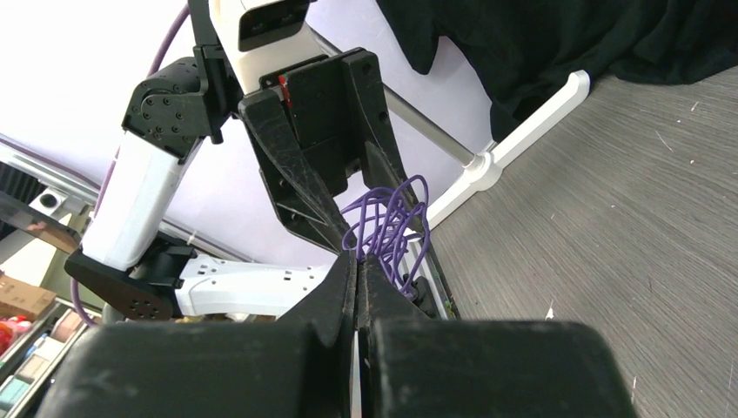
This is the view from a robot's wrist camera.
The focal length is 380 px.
Quick check: how far is the surface at (112, 279) from the surface at (645, 89) (centimetres)? Leave out the unit.
62.8
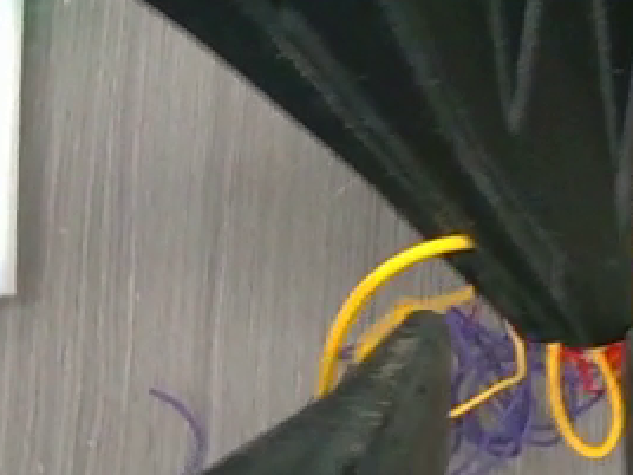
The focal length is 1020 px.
Quick check: how far is the surface at (178, 152) from the surface at (310, 187) (centimetres)? Leave out the unit.
5.7
